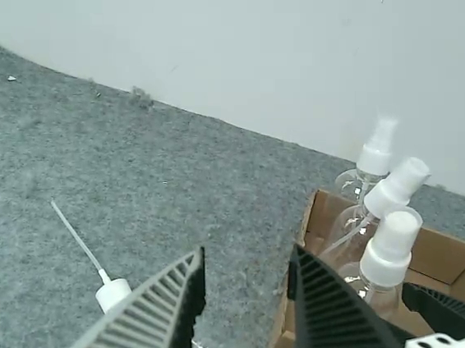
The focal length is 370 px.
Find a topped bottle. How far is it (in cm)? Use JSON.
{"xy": [357, 180], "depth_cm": 28.2}
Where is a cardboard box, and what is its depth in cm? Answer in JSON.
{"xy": [447, 264], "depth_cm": 33.8}
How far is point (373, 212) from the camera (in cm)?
23.6
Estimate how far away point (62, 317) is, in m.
0.252
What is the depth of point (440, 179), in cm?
47.5
